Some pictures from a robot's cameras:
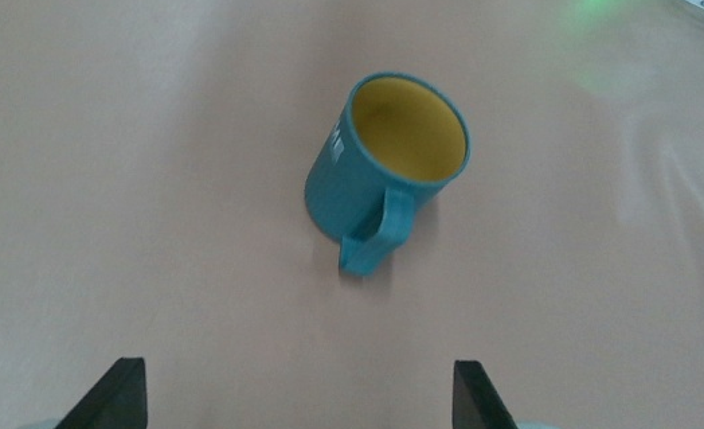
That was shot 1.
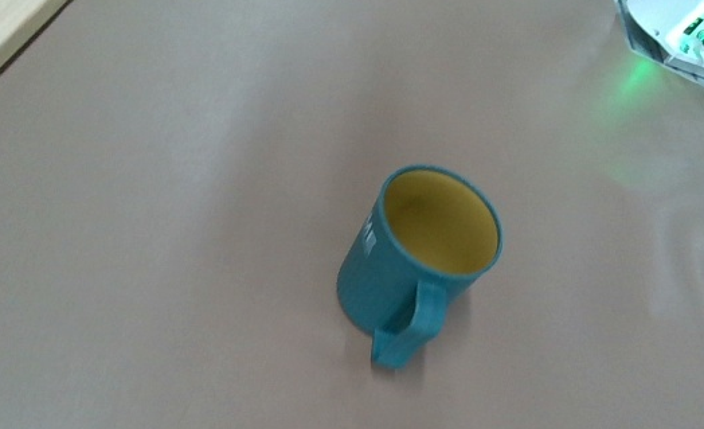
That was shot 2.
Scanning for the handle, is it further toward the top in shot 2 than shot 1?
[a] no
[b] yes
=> a
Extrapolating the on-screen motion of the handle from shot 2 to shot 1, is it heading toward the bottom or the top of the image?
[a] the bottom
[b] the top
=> b
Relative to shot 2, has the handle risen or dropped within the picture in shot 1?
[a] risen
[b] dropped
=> a
